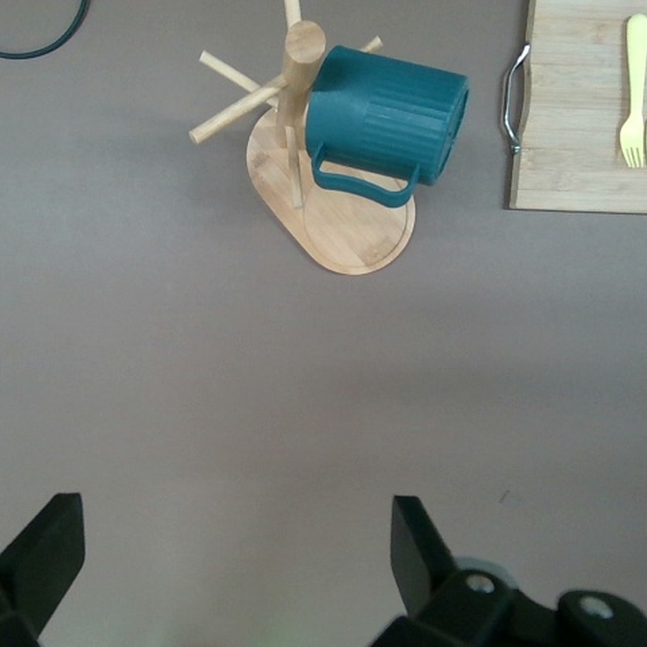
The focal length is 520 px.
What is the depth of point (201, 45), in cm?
57.6
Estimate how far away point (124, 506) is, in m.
0.66
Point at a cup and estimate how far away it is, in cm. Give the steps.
Pixel: (383, 115)
Edge pixels: (307, 111), (450, 147)
Span in pixels = sqrt((450 - 307)^2 + (147 - 111)^2) = 147 px
True span ≈ 10.1 cm
Distance from the camera = focal length * true span / span in pixels = 520 * 10.1 / 147 = 35.7 cm
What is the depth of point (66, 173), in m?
0.59
